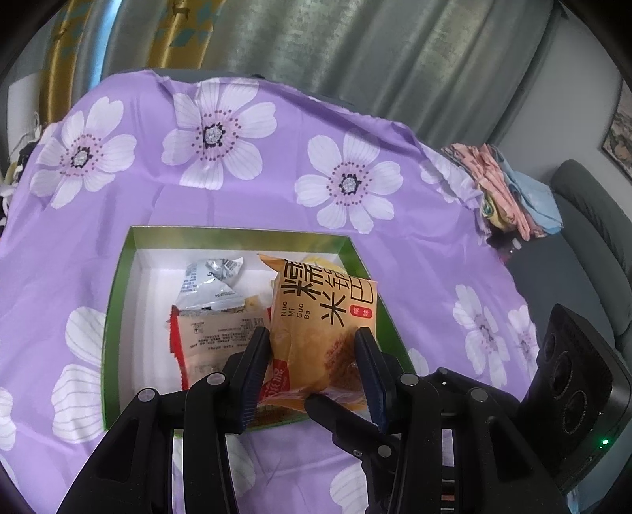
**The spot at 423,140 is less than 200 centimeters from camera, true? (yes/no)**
Yes

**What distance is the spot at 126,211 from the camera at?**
About 28.0 centimeters

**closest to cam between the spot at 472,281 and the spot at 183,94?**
The spot at 183,94

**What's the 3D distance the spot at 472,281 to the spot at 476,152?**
About 42.1 centimeters

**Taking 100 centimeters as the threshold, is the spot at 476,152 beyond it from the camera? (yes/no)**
No

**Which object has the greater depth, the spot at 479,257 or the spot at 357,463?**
The spot at 479,257

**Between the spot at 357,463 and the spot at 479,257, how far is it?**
About 69.3 centimeters

